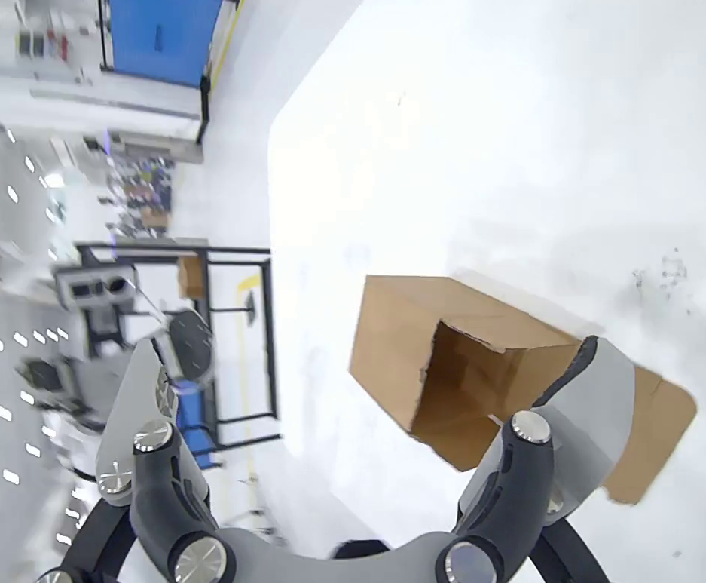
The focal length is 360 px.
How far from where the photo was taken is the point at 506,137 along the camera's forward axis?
253 millimetres

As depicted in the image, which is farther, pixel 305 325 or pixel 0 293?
pixel 0 293

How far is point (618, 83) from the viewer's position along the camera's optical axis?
0.618ft

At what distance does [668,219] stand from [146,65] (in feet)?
15.026

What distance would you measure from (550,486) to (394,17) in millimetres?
421

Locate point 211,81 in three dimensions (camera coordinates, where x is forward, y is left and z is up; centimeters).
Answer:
(392.6, 154.4, 222.2)

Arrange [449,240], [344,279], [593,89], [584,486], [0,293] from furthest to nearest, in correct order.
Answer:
1. [0,293]
2. [344,279]
3. [449,240]
4. [593,89]
5. [584,486]

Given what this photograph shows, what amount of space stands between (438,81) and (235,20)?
404.3 centimetres

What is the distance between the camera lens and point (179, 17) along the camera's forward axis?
319.6cm

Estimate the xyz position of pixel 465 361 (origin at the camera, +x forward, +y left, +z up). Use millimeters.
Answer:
(276, -82, -55)

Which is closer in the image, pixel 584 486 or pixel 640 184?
pixel 584 486

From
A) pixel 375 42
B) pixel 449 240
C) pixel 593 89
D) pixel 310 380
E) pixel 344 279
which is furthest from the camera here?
pixel 310 380

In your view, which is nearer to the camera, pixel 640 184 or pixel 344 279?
pixel 640 184

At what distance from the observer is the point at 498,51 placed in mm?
256

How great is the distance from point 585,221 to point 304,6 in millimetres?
2697

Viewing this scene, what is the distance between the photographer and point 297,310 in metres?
0.642

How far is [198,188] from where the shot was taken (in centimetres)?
448.9

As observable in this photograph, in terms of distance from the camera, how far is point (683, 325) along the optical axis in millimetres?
164

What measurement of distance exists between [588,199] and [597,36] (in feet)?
0.290

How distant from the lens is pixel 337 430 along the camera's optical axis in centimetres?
51.1

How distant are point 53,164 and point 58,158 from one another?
8.9cm

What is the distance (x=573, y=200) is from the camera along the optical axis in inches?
8.38

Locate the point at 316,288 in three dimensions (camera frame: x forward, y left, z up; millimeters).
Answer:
(562, 66, 3)
